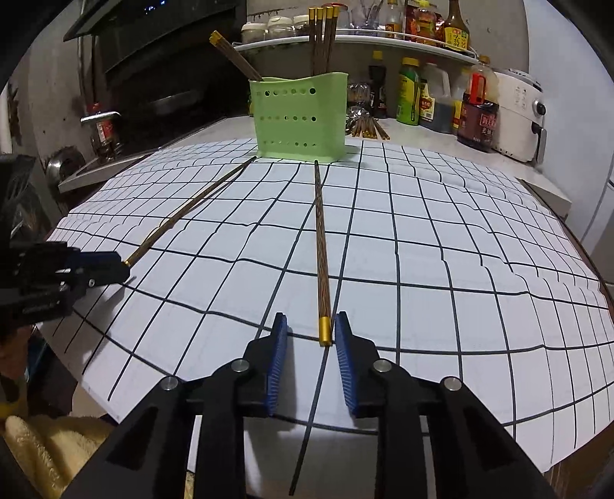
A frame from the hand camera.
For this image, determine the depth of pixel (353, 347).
8.9 cm

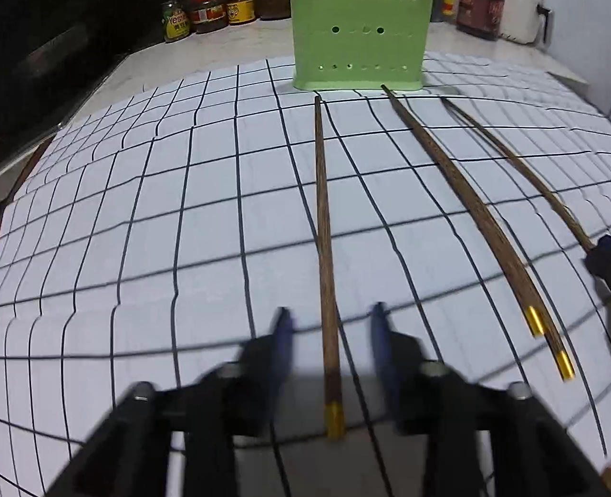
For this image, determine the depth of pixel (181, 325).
13.2 cm

